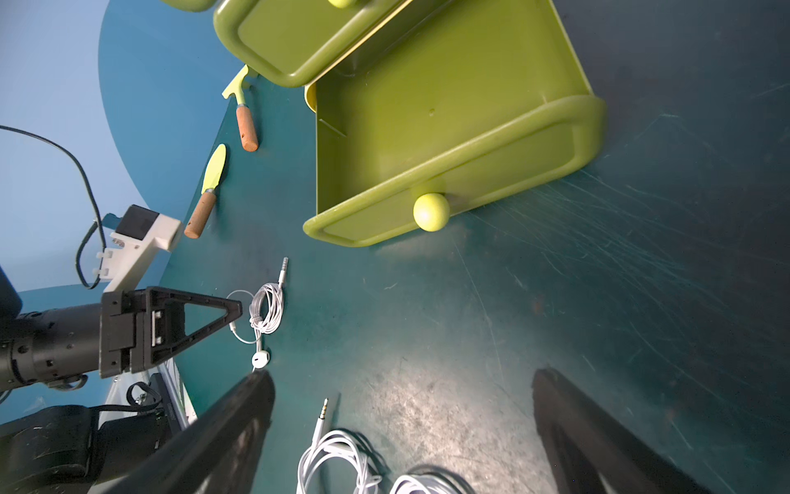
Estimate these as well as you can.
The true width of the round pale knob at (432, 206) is 2.3 centimetres.
